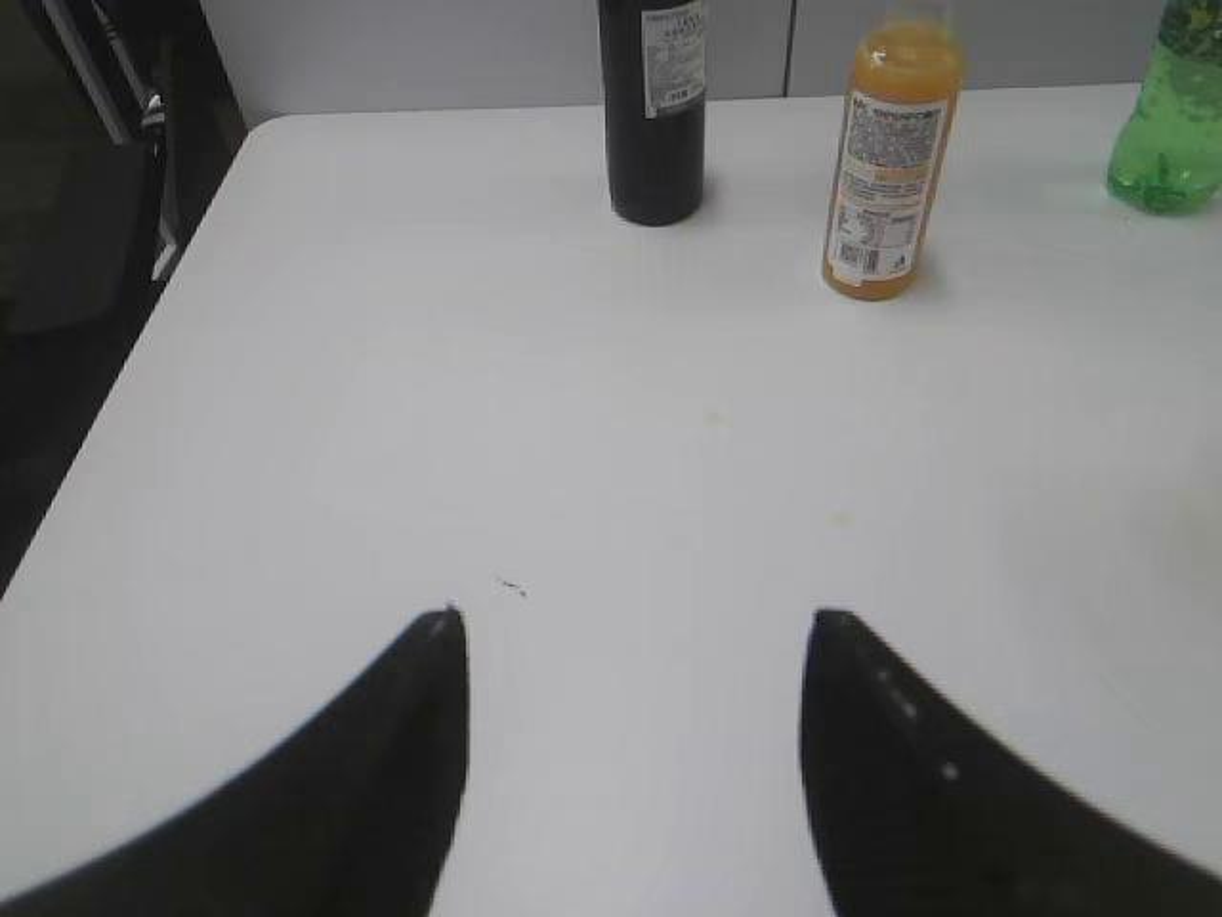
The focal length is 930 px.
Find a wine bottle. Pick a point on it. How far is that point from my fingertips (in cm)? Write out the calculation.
Where the fingertips would meet: at (634, 684), depth ≈ 12.0 cm
Wine bottle: at (653, 106), depth ≈ 51.3 cm
Forward = object depth - fingertip depth = 51.3 - 12.0 = 39.3 cm
Right of the fingertips ≈ 1.8 cm
Down from the fingertips ≈ -21.0 cm
Total distance = √(forward² + right² + down²) = √(39.3² + 1.8² + (-21.0)²) = 44.6 cm
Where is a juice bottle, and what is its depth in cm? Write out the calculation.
Pixel: (892, 161)
Edges: (839, 145), (939, 168)
Size in the image = √((939 - 839)² + (168 - 145)²) = 103 px
Real size ≈ 4.9 cm
Distance = focal length · real size / size in the image = 930 · 4.9 / 103 = 44.2 cm
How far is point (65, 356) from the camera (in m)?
0.56
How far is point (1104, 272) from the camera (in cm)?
52.8
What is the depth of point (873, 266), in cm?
49.5
